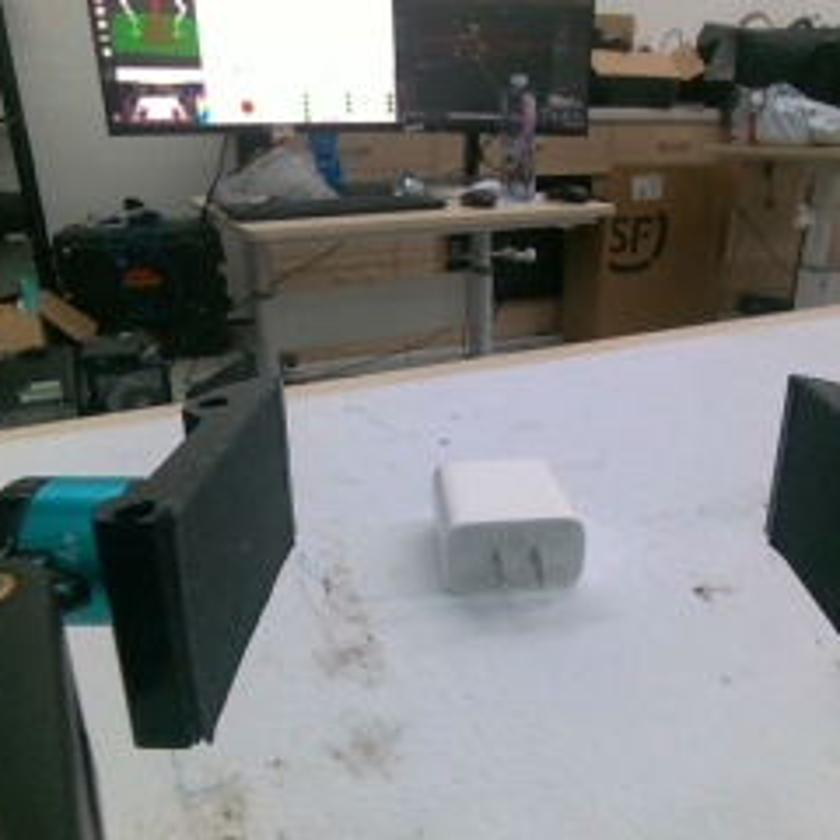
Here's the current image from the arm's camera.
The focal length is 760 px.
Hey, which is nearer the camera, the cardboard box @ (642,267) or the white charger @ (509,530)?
the white charger

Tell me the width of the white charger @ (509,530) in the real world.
46 mm

